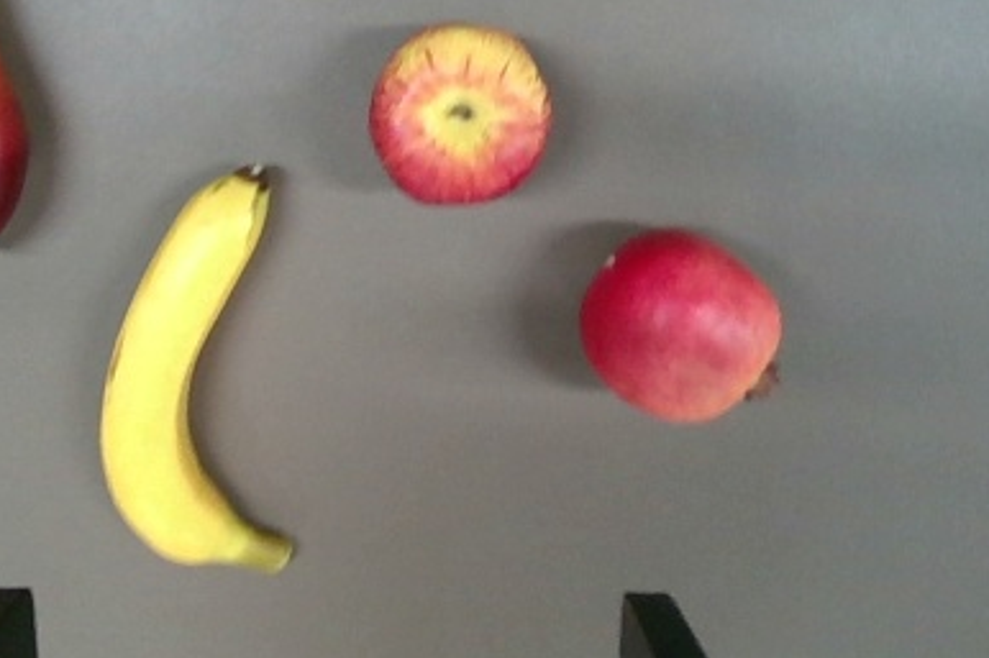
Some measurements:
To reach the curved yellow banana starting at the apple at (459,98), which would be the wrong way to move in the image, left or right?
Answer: right
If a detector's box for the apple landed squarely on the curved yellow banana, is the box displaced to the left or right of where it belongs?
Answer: left
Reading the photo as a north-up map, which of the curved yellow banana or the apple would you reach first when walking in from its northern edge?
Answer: the apple
